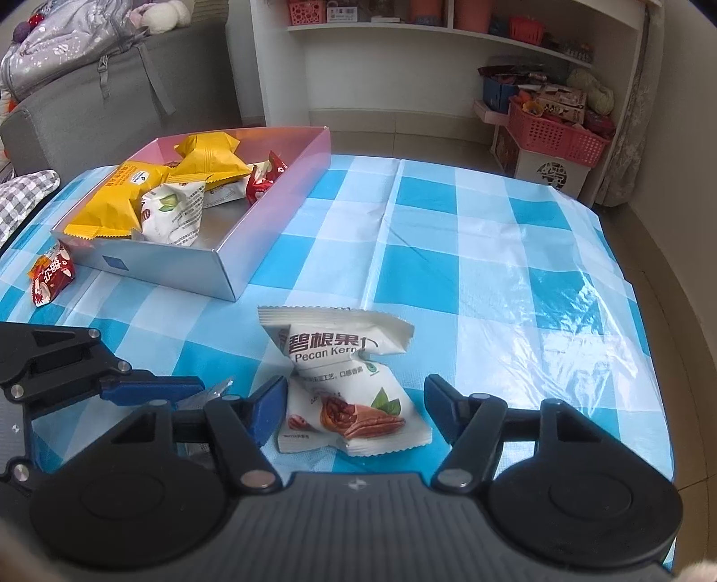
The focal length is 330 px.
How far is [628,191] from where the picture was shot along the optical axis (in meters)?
0.689

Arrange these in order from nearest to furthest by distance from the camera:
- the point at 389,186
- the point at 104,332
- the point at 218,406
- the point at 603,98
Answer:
the point at 218,406
the point at 104,332
the point at 389,186
the point at 603,98

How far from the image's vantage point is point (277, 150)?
1.069 feet

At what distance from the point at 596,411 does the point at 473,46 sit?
3.907ft

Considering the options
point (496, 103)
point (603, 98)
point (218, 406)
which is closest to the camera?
point (218, 406)

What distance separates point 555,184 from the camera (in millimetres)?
815

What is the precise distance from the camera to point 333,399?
136 millimetres

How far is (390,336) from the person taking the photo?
0.501 ft

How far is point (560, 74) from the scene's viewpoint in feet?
2.354

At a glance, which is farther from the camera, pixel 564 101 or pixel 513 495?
pixel 564 101

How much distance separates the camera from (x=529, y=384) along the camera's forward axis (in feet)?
0.562

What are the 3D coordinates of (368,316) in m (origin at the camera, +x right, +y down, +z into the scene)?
(0.006, 0.005, 0.154)

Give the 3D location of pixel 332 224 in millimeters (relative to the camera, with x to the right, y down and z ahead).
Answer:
(-19, -66, 267)

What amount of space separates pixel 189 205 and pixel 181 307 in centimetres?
7.8

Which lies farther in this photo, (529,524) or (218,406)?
(218,406)

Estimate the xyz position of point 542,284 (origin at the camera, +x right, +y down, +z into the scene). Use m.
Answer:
(0.138, -0.015, 0.219)

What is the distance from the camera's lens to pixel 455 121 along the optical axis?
1071 millimetres

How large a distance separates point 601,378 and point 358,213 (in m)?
0.226

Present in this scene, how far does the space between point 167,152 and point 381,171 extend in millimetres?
285

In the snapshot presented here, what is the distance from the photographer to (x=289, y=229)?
0.867ft

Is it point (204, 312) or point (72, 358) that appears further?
point (204, 312)

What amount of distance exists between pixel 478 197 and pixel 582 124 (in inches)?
27.15

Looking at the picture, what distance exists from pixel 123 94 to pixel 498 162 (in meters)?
1.138
